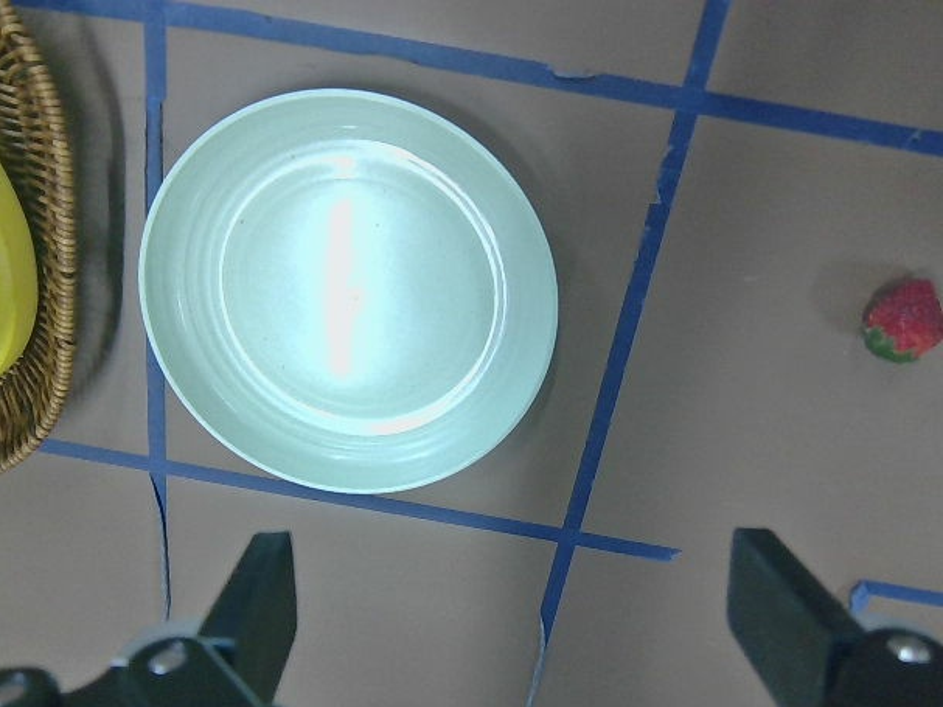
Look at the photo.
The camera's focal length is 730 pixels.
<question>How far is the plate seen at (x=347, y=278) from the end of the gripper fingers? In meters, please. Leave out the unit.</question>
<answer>0.224</answer>
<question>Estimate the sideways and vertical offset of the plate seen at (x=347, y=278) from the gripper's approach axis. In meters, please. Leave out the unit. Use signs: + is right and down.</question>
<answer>[-0.070, -0.042]</answer>
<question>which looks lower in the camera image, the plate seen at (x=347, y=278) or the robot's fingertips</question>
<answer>the robot's fingertips</answer>
